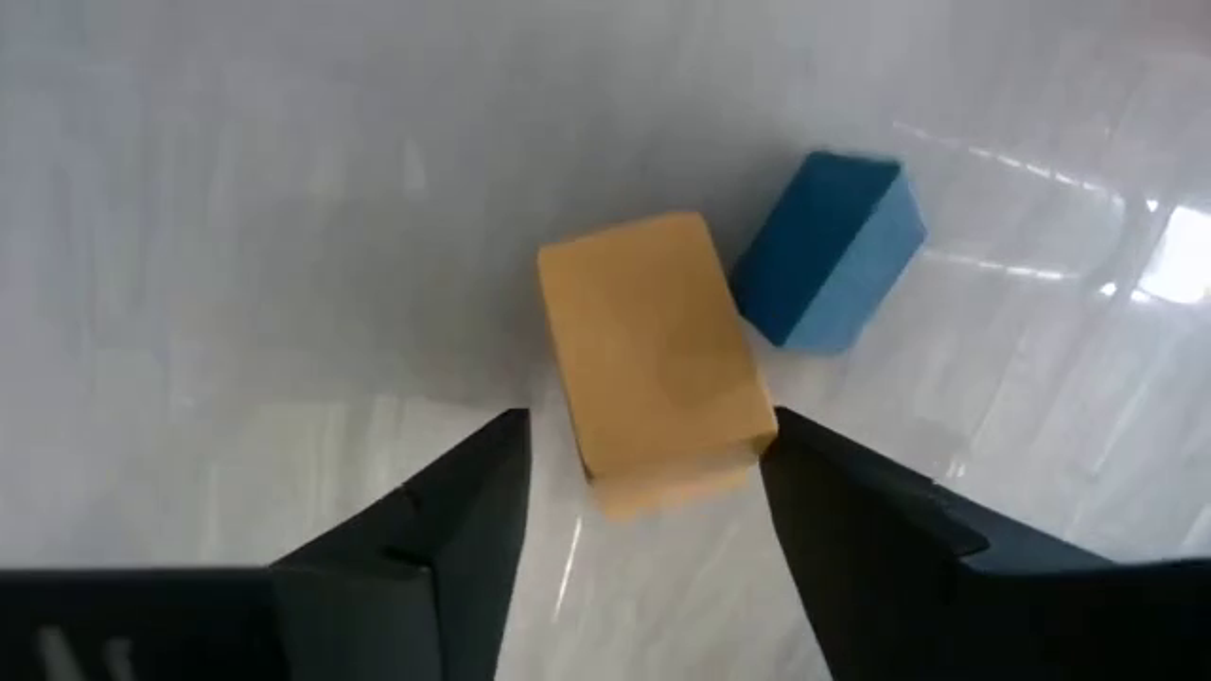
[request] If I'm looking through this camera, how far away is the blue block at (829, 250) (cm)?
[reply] 9.5 cm
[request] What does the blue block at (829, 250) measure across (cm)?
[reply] 3.3 cm
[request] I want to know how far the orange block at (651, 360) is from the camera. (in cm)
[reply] 8.8 cm
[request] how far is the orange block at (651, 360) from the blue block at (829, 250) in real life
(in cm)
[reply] 3.3 cm
